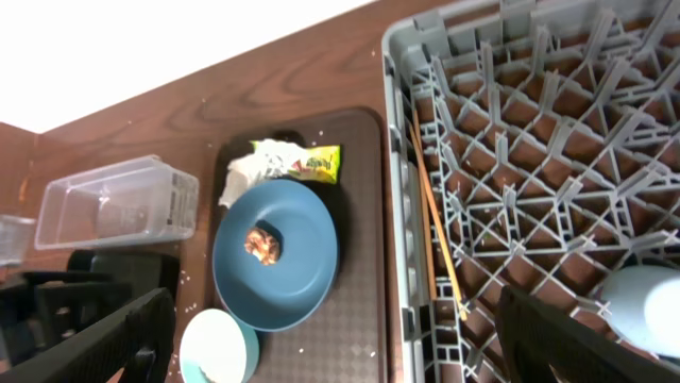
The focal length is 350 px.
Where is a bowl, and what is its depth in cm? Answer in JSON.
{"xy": [272, 294], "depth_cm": 50.3}
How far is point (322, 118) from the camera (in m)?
0.54
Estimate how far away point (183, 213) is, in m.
0.58
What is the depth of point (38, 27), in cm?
57.8
